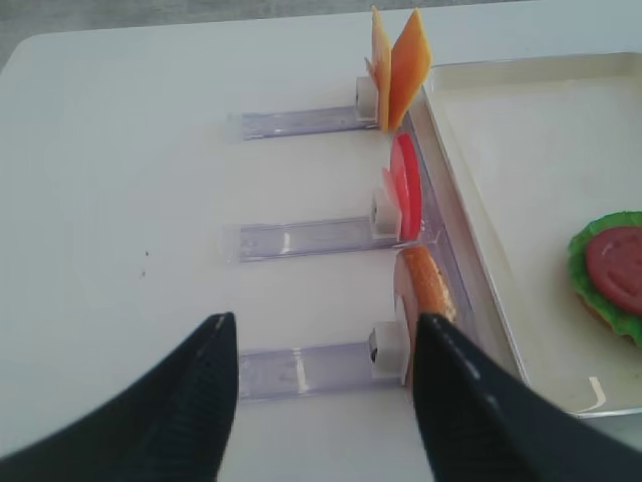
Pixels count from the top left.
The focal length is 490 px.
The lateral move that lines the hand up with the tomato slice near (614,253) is 20.9 centimeters right.
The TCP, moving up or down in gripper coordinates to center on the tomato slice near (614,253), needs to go 8.1 centimeters down.
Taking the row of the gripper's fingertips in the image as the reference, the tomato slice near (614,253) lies above it.
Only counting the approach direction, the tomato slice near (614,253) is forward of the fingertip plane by 21.4 centimeters.
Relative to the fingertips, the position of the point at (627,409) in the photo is lower.
